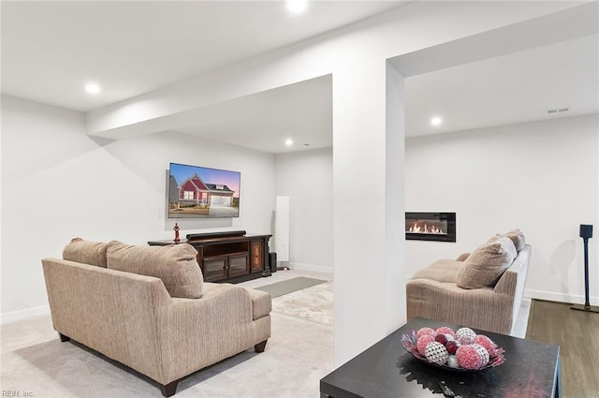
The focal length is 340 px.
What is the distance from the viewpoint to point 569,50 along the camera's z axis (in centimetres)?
266

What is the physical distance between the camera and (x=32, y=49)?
2701 mm

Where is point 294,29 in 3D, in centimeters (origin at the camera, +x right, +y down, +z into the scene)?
(-4, -119, 235)

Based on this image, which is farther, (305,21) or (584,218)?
(584,218)

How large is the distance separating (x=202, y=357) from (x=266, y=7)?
7.83 ft

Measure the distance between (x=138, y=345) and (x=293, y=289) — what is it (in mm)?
3075

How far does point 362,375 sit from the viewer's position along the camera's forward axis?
1141mm

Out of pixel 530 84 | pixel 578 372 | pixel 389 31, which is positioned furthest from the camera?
pixel 530 84

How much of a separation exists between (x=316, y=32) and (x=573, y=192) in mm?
4297

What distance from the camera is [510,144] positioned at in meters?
4.93

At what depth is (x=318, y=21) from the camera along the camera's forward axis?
88.3 inches

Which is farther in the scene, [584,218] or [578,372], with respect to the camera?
[584,218]

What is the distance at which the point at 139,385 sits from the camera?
92.1 inches

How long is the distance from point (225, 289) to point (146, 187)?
313 centimetres

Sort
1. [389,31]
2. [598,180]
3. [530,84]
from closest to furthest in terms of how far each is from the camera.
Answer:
[389,31], [530,84], [598,180]

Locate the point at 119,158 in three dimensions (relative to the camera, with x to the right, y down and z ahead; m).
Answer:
(-2.56, -0.57, 4.77)

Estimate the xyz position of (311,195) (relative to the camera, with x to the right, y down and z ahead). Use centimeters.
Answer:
(24, -8, 696)

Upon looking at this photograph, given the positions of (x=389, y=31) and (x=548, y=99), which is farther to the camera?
(x=548, y=99)

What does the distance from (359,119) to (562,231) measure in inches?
161

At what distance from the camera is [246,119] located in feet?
15.2

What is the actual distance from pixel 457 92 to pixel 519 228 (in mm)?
2486

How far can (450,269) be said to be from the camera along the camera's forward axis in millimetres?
3930

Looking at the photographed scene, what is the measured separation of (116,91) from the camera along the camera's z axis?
362 cm
